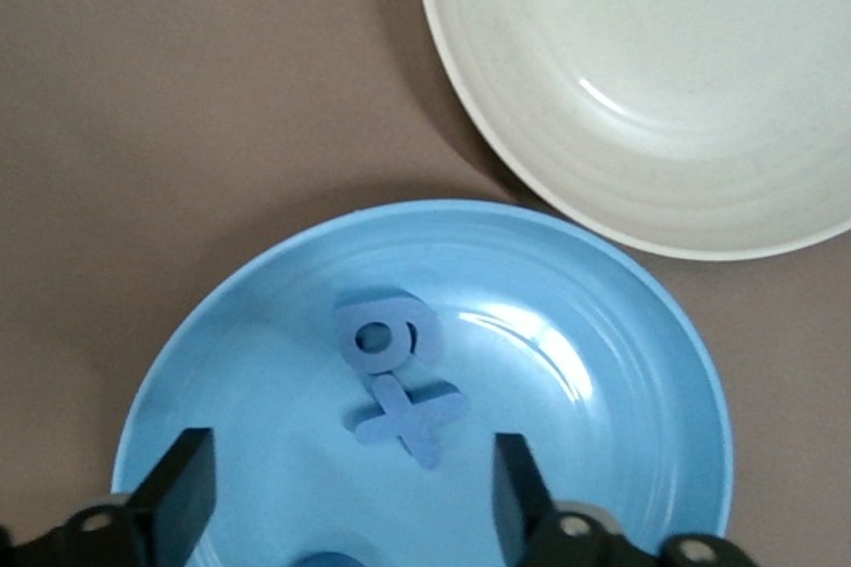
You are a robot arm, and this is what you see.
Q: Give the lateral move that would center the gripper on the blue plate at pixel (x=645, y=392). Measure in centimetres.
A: Should be 9.5 cm right.
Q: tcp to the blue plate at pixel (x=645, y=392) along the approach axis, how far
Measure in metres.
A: 0.044 m ahead.
